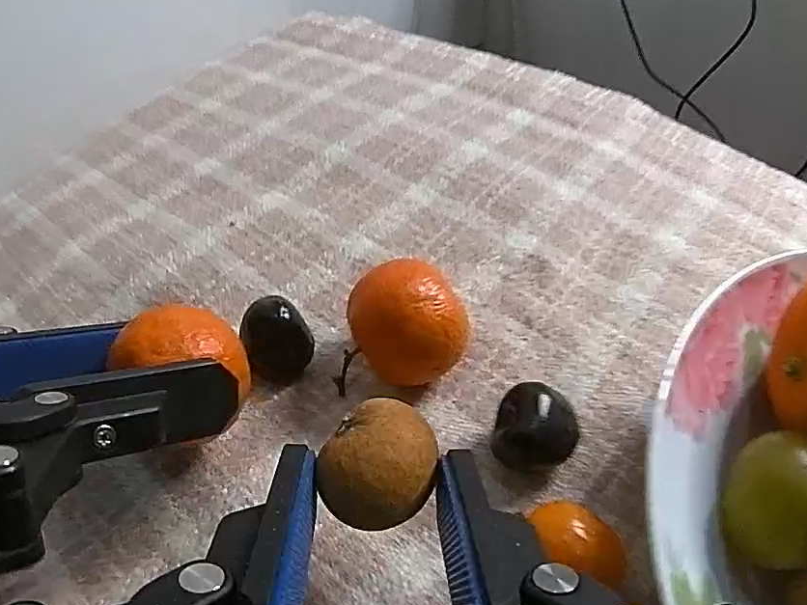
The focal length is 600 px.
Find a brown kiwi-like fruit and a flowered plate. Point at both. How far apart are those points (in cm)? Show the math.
Brown kiwi-like fruit: at (378, 461), depth ~ 11.1 cm
Flowered plate: at (711, 404), depth ~ 13.6 cm
Offset across the image ~ 8.8 cm
Depth offset = 13.6 - 11.1 = 2.5 cm
Distance = sqrt(offset across the image**2 + depth offset**2) = sqrt(8.8**2 + 2.5**2) = 9.1 cm
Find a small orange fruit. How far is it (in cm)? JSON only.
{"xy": [571, 535], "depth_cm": 12.5}
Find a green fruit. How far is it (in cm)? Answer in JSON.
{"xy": [787, 491], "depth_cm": 10.4}
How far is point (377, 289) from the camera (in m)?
0.169
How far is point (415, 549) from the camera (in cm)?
14.6
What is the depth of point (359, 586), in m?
0.140
